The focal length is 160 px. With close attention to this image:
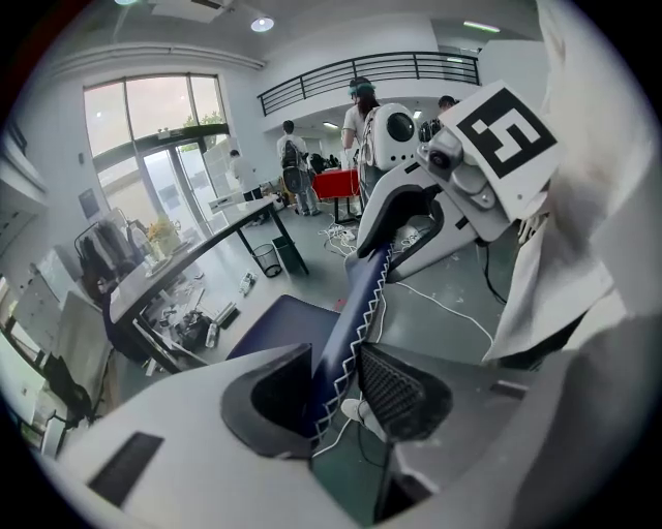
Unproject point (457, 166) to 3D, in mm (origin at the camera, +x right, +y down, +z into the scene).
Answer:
(95, -75, 88)

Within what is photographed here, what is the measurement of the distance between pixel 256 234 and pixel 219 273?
1.115 m

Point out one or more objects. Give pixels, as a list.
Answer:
- zigzag-stitched backrest (356, 301)

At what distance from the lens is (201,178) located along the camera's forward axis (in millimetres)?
2835

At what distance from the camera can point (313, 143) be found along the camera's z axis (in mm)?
5365

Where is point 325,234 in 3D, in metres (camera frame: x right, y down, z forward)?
(-0.102, -0.426, 2.107)

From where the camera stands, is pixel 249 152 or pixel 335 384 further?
pixel 249 152

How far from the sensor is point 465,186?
87mm

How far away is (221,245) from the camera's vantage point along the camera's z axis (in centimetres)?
257.6

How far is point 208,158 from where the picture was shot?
2532mm

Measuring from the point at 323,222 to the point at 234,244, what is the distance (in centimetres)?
161.7

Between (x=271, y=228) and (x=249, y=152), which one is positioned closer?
(x=271, y=228)

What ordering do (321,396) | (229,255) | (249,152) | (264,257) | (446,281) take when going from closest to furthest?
(321,396) < (446,281) < (264,257) < (229,255) < (249,152)

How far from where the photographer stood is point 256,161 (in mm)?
3879

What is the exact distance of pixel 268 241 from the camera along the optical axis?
226.9cm

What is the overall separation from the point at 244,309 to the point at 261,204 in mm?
901

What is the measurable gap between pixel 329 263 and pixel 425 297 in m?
0.918

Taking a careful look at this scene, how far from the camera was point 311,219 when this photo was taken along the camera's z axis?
8.777 ft
